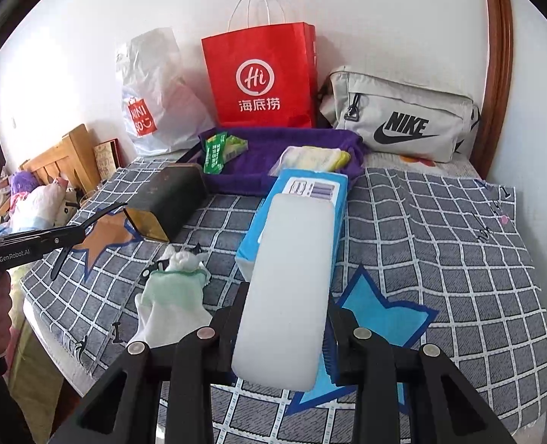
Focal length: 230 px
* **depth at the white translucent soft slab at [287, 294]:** 8.2 centimetres
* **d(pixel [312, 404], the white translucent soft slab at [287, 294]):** 14.4 centimetres
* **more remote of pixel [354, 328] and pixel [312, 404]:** pixel [312, 404]
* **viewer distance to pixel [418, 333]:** 17.4 centimetres
